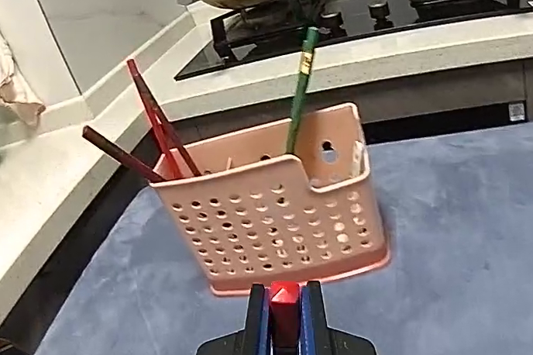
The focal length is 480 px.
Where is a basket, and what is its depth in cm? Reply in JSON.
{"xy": [251, 222], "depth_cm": 42.4}
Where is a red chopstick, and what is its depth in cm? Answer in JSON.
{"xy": [91, 134], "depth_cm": 37.0}
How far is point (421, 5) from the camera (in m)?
0.887
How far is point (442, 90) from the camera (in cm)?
75.7
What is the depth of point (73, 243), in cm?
66.9
